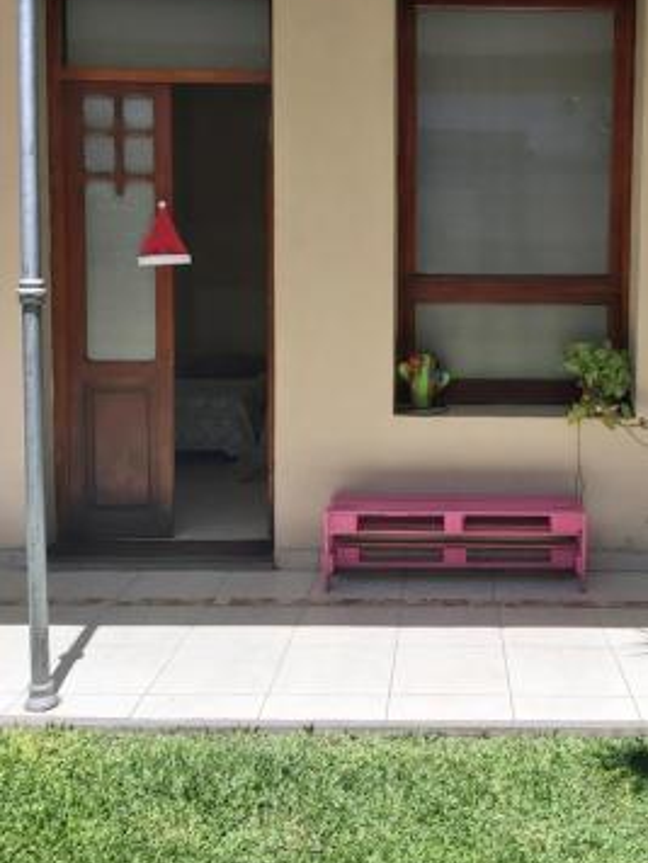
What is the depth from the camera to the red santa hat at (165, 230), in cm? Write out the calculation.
Edges: (161, 199), (161, 266)
Physical size across the line of sight ≈ 36.4 cm
Apparent size = 266 − 199 = 67 px
Focal length ≈ 1030 px
Distance from the camera = focal length × physical size ÷ apparent size = 1030 × 36.4 ÷ 67 = 559.6 cm
